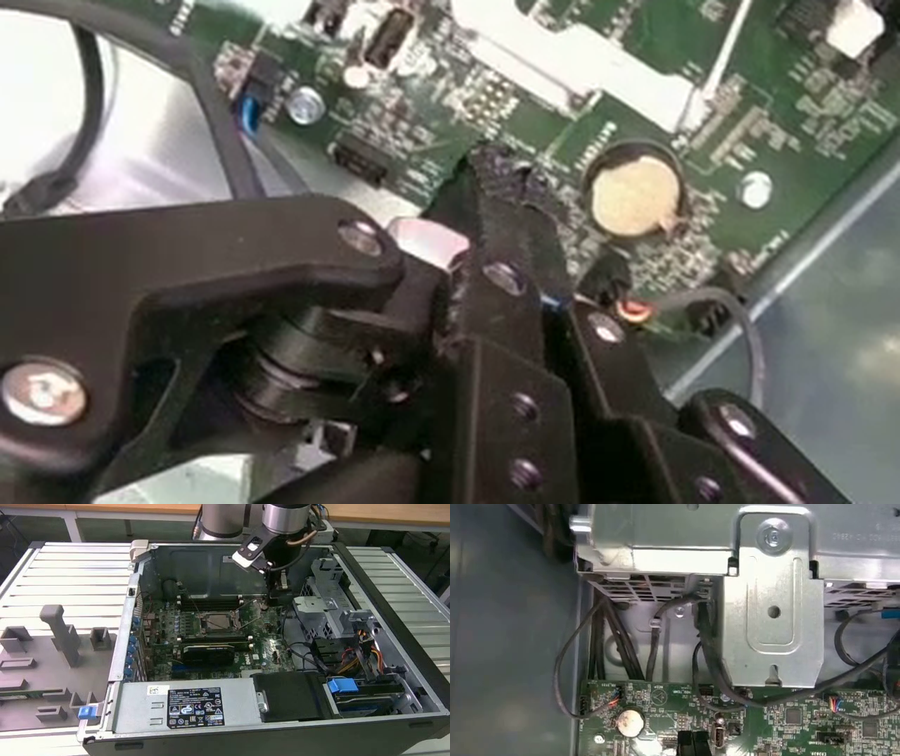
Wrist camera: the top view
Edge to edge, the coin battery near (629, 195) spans 2 cm.
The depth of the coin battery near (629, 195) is 21 cm.
